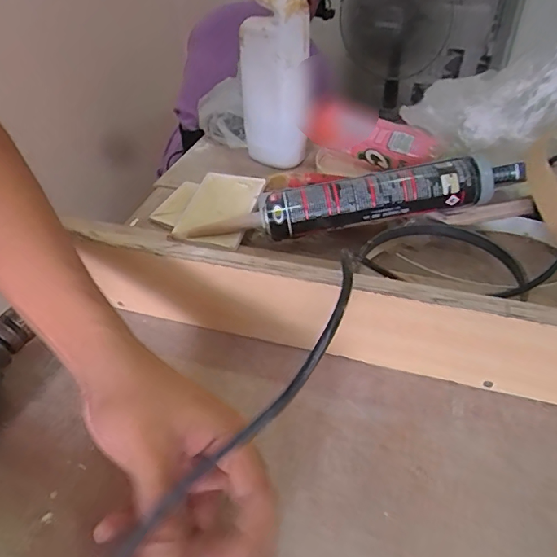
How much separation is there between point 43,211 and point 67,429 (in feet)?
0.563

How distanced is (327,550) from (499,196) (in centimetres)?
39.5

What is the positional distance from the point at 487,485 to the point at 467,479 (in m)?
0.013

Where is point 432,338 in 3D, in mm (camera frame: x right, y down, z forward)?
(120, 47, 364)

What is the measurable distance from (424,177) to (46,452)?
0.415 meters

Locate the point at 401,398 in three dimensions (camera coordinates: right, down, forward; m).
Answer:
(0.099, 0.097, 0.378)

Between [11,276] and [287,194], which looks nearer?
[11,276]

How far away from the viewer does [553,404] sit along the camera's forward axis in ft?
1.206

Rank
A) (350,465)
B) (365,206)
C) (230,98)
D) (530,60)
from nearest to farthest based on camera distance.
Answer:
(350,465) < (365,206) < (530,60) < (230,98)

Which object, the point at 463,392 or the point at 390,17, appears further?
the point at 390,17

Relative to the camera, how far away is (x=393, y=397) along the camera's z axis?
380mm

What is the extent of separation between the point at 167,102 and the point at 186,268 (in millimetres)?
1081

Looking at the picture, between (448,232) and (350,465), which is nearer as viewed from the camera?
(350,465)

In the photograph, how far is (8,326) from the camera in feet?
1.272

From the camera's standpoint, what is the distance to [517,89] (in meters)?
0.546

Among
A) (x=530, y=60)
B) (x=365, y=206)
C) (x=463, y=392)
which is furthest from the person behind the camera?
(x=530, y=60)

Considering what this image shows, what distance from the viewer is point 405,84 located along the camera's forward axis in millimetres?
1956

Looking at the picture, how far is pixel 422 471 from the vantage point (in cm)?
33.4

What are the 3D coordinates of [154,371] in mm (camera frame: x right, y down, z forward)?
(-75, 56, 282)

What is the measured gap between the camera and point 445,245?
19.72 inches

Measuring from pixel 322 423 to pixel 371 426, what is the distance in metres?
0.038

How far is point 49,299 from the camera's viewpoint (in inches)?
11.84

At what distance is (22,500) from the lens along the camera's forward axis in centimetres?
33.0
